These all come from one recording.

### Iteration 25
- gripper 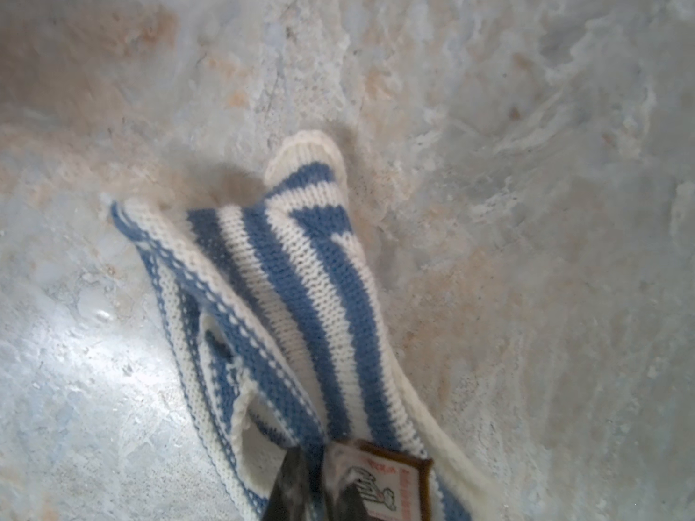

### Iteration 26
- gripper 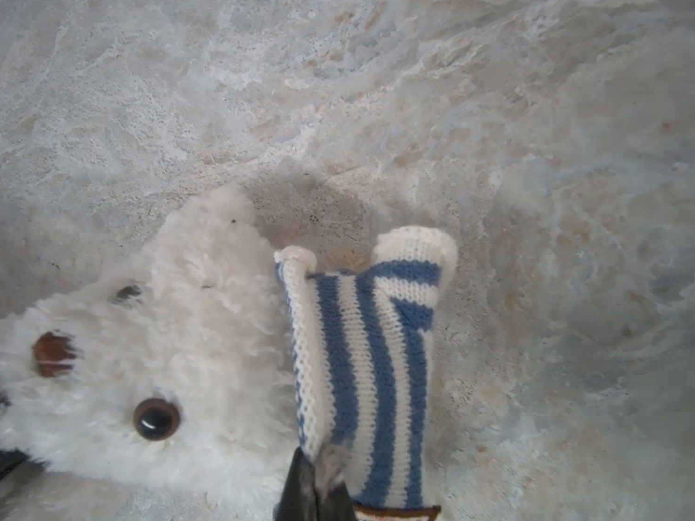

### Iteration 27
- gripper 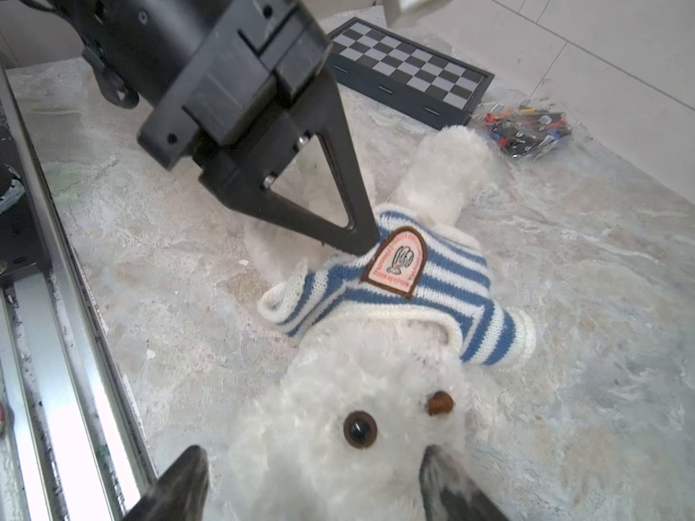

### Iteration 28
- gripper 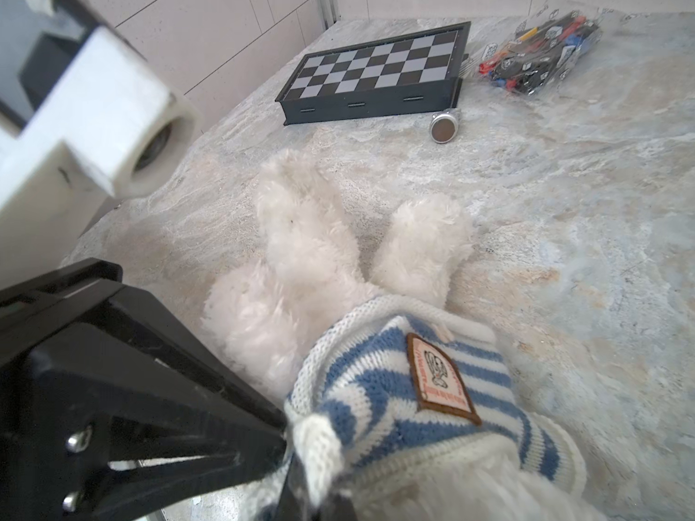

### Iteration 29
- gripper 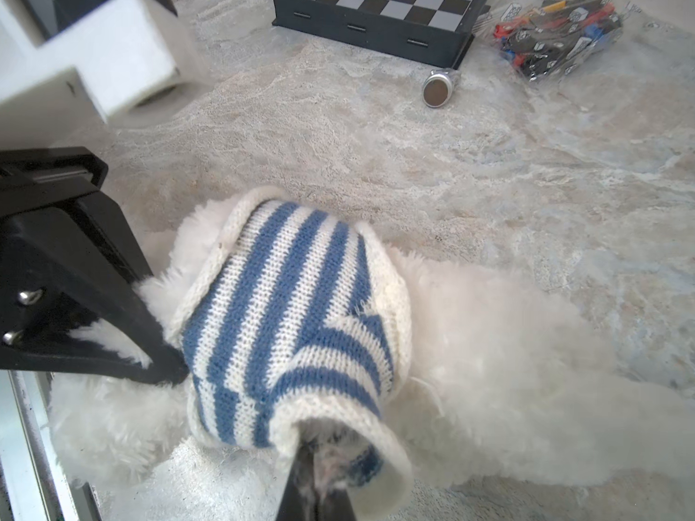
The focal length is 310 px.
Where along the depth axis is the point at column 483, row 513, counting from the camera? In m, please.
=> 0.198 m
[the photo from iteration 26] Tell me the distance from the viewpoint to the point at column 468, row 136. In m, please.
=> 0.202 m
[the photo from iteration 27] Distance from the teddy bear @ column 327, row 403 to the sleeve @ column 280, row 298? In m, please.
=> 0.062 m
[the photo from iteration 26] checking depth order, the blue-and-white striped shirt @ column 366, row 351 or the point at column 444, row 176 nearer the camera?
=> the blue-and-white striped shirt @ column 366, row 351
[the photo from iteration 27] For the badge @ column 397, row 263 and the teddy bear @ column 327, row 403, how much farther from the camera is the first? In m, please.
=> 0.035 m
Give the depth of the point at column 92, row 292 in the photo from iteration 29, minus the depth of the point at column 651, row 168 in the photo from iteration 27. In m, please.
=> -0.453 m
